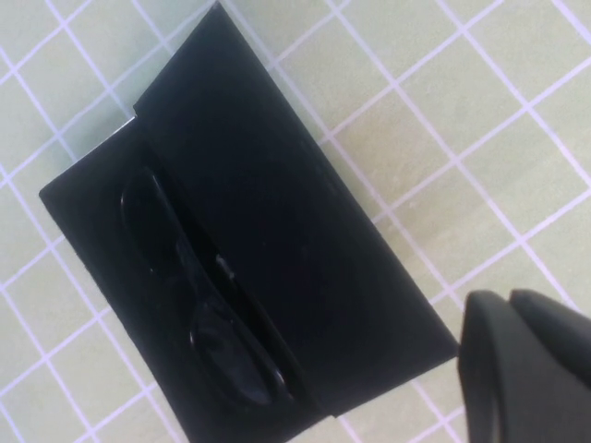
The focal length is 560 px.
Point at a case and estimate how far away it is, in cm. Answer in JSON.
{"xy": [295, 250], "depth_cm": 23.9}
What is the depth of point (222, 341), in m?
0.255
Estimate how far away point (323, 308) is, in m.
0.237
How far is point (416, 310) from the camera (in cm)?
21.7
